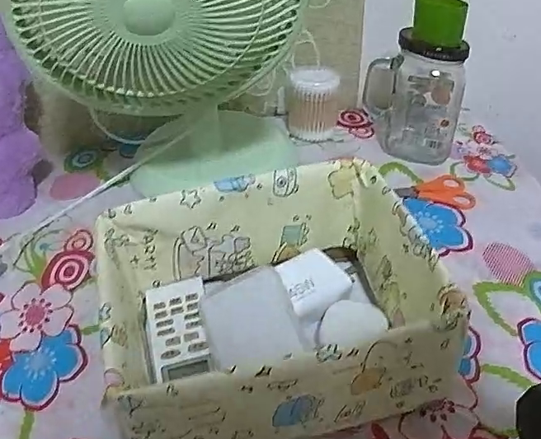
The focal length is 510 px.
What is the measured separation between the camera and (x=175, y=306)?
34.9 cm

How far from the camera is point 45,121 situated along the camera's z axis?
55.3cm

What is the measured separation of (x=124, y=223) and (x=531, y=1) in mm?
609

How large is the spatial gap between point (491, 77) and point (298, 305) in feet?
1.69

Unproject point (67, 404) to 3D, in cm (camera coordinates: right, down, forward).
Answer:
(-14.4, 12.4, 31.8)

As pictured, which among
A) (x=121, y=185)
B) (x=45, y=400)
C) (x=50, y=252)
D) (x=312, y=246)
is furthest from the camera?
(x=121, y=185)

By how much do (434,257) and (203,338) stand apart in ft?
0.52

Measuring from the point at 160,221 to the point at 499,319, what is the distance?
0.27m

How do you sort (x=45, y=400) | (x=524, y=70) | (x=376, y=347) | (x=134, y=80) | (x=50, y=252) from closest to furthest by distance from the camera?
(x=376, y=347), (x=45, y=400), (x=134, y=80), (x=50, y=252), (x=524, y=70)

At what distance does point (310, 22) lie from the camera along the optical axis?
0.57 metres

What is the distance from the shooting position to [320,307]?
0.35 m

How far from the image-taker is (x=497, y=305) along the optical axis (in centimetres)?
38.8

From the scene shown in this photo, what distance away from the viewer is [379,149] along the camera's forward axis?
56.5 cm

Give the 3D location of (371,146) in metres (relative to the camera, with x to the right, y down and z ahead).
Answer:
(0.113, -0.088, 0.571)

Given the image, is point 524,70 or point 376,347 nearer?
point 376,347

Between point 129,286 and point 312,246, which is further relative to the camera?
point 312,246

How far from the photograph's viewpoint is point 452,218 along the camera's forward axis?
0.47 m

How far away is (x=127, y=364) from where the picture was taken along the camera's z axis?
24.7 cm

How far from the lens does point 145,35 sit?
0.33 metres

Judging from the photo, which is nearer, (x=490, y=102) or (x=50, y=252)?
(x=50, y=252)

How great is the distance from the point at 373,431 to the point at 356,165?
185 mm

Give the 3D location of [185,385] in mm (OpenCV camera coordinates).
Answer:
(-40, 77, 225)

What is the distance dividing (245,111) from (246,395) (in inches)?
17.50
